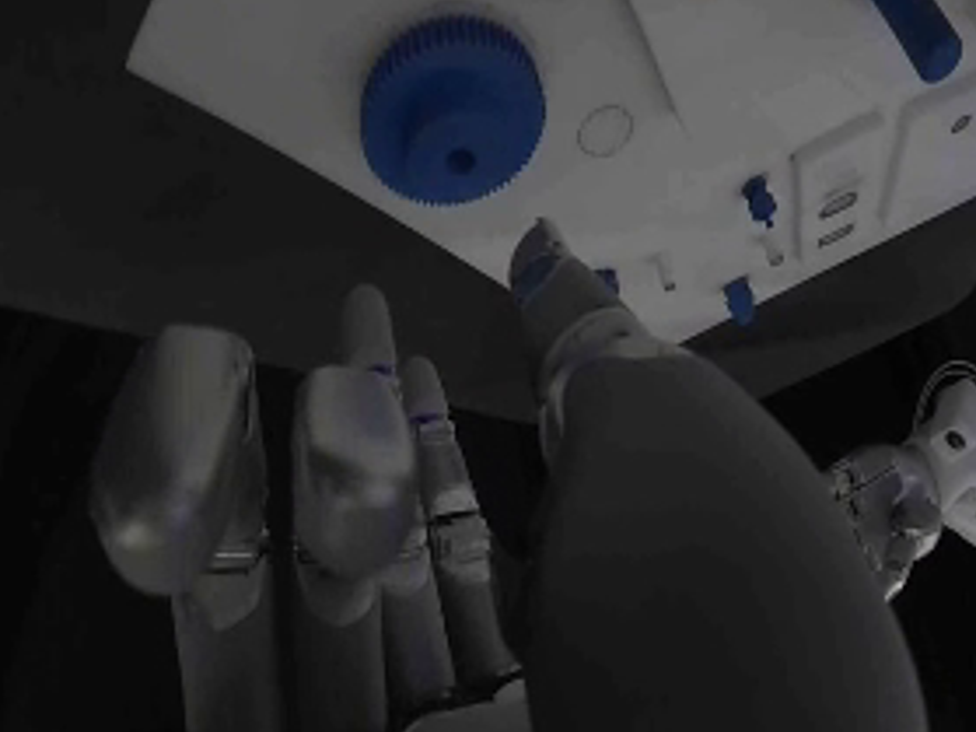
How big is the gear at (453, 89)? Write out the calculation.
True size ~ 5.1 cm
Edge pixels: (453, 15), (453, 204)
Size in pixels = 204 - 15 = 189 px
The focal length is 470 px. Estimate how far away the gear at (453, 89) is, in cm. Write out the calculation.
Distance from the camera = focal length * true size / size in pixels = 470 * 5.1 / 189 = 12.7 cm
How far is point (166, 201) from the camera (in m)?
0.133
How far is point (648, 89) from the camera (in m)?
0.155
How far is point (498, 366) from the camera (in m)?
0.350
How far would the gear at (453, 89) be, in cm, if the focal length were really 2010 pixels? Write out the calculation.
Distance from the camera = focal length * true size / size in pixels = 2010 * 5.1 / 189 = 54.2 cm
